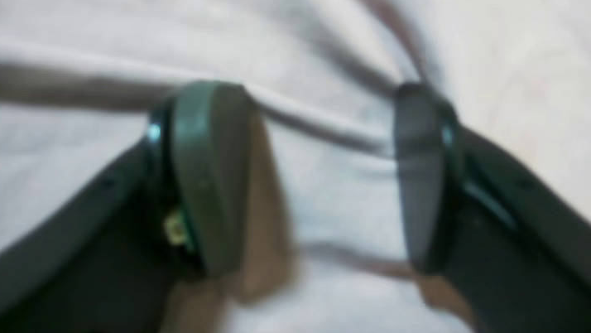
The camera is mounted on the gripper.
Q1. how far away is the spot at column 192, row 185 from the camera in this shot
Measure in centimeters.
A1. 8.7 cm

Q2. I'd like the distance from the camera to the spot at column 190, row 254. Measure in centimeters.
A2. 9.5 cm

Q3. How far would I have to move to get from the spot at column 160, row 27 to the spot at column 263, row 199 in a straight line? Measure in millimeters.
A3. 50 mm

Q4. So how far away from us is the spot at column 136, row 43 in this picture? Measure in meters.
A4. 0.114 m

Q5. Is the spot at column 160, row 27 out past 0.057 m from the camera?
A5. yes

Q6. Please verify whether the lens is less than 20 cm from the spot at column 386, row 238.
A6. yes

